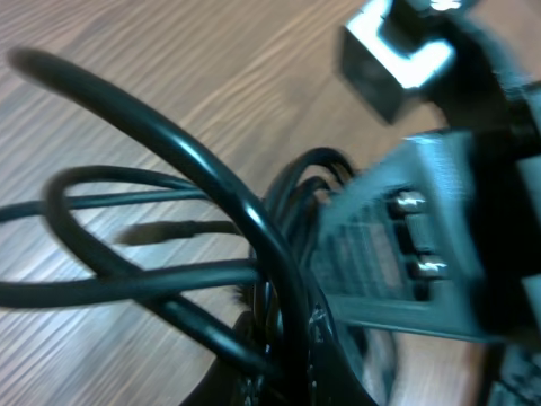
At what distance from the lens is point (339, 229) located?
12.4cm

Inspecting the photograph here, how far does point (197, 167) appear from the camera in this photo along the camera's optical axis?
70mm

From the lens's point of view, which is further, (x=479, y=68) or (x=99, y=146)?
(x=99, y=146)

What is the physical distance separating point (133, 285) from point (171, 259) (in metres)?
0.22

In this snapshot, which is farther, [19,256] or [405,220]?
[19,256]

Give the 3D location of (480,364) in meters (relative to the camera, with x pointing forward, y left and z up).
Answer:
(0.340, -0.203, -0.156)

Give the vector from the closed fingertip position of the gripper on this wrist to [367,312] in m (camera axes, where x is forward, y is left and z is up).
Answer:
(0.024, -0.028, -0.002)

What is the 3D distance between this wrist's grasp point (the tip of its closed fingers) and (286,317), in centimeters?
1.5

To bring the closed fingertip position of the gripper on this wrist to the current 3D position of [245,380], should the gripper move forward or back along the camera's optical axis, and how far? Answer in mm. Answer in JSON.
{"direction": "back", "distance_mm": 32}

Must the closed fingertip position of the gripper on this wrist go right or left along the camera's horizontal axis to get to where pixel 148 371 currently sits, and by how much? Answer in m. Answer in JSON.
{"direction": "left", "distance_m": 0.089}

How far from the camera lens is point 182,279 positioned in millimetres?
79

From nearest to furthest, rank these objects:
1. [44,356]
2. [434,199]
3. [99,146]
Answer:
1. [434,199]
2. [44,356]
3. [99,146]

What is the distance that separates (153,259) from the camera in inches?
11.18

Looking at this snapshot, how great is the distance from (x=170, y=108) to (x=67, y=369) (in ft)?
0.71

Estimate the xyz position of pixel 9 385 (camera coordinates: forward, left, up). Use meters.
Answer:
(0.233, 0.161, -0.112)

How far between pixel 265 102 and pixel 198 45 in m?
0.09

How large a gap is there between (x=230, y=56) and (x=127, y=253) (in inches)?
8.55

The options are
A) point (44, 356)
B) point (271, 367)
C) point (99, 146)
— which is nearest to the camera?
point (271, 367)

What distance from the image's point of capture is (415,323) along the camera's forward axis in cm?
11.1

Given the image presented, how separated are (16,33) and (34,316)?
0.752ft

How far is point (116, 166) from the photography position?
0.30 meters

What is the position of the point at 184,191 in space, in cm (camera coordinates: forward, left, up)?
(31.0, 7.1, 1.0)

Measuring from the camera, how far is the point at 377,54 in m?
0.14

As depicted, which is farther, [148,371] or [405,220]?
[148,371]

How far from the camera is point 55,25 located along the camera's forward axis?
324 mm

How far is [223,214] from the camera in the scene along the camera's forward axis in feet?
1.03

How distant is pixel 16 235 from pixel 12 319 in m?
0.06
